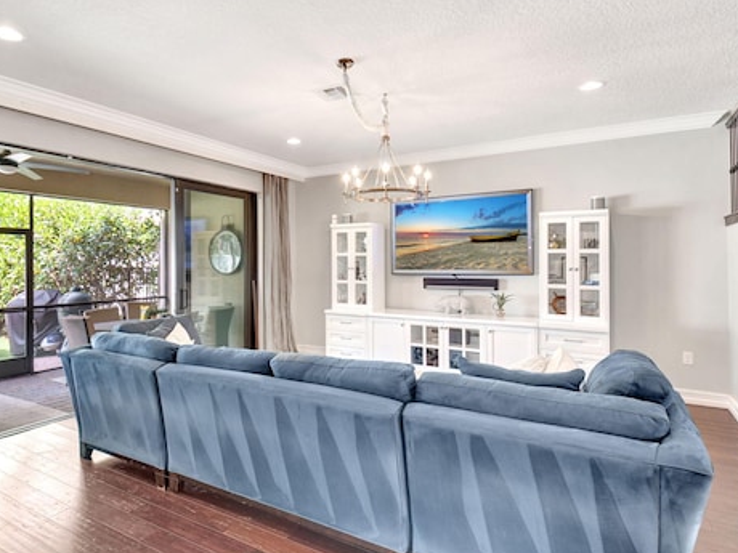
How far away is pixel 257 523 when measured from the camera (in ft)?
7.94

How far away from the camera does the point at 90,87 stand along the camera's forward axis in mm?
3376

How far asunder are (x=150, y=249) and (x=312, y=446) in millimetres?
5797

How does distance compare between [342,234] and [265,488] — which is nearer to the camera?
[265,488]

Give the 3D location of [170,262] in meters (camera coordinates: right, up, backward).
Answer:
(-2.19, 0.16, -5.08)

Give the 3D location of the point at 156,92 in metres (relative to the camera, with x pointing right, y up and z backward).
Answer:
(-1.63, 1.40, -3.50)

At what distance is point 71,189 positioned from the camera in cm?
558

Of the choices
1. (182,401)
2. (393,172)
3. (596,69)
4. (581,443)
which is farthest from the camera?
(393,172)

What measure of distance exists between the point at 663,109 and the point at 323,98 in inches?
117

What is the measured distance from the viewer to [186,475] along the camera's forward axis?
2.63 meters

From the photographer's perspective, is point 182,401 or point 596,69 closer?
point 182,401

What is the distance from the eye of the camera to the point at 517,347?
4837 millimetres

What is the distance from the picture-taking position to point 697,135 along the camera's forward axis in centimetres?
466

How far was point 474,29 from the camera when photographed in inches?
108

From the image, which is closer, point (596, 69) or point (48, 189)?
point (596, 69)

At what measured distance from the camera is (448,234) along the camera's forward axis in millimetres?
5624

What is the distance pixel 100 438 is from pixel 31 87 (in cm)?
259

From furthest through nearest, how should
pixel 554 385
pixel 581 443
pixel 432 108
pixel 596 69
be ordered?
pixel 432 108 > pixel 596 69 > pixel 554 385 > pixel 581 443

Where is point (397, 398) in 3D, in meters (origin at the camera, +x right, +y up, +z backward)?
(0.11, -0.52, -2.06)

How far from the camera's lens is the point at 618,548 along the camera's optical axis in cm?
167

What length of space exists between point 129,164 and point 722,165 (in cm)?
544

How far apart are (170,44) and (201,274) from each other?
3.11 meters

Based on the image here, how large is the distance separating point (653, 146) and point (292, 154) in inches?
145
